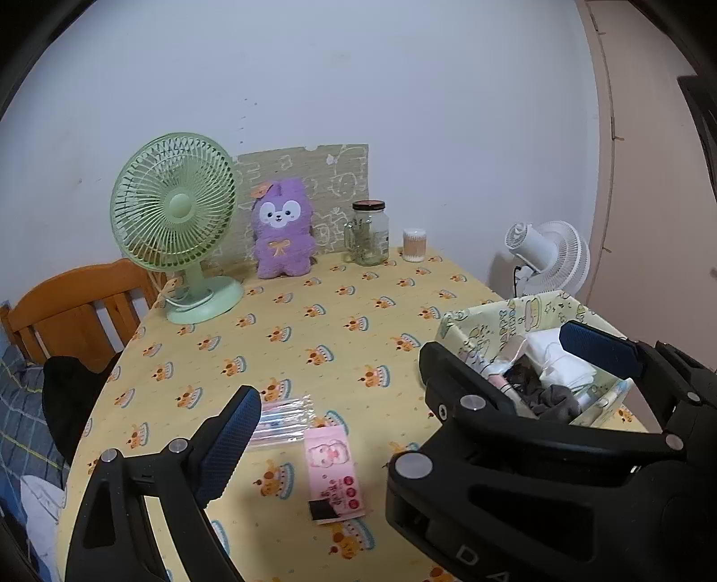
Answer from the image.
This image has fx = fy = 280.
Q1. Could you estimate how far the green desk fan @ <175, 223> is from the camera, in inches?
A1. 12.1 in

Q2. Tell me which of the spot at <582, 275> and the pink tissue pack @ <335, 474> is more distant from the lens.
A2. the spot at <582, 275>

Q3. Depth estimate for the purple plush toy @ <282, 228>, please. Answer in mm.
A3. 532 mm

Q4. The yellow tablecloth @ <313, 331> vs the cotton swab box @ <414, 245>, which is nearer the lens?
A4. the yellow tablecloth

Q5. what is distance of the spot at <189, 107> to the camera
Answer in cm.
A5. 40.4 cm

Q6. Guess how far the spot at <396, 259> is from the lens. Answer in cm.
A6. 64.5 cm

